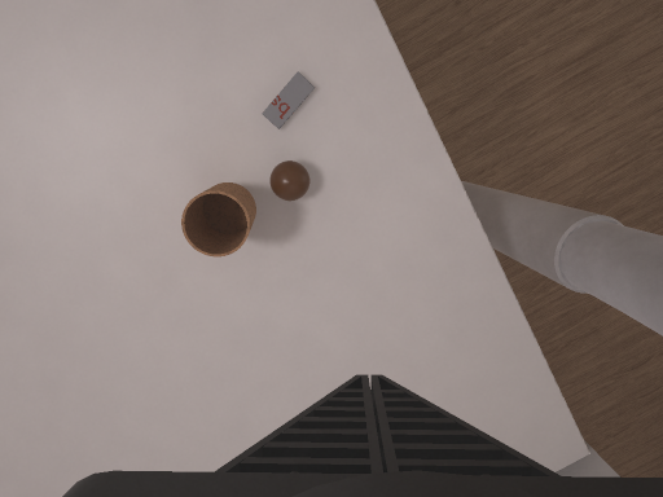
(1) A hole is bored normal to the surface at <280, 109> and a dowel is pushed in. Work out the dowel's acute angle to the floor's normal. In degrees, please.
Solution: About 0°
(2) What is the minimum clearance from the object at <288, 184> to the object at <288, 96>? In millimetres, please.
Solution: About 32 mm
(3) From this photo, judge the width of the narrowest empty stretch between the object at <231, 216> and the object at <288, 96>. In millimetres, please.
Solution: About 69 mm
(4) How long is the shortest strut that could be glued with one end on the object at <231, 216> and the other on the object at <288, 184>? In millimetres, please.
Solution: About 23 mm
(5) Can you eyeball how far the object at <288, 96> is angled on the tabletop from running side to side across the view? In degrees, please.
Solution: About 48°
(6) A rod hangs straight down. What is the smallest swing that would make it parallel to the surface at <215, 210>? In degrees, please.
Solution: About 90°
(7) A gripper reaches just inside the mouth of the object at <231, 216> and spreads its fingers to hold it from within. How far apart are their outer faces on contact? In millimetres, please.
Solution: About 53 mm
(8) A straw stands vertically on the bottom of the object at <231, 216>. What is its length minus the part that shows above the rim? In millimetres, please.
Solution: About 82 mm
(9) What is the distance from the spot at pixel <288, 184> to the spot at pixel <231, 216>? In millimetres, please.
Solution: About 79 mm
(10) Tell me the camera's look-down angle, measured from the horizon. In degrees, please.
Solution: About 76°
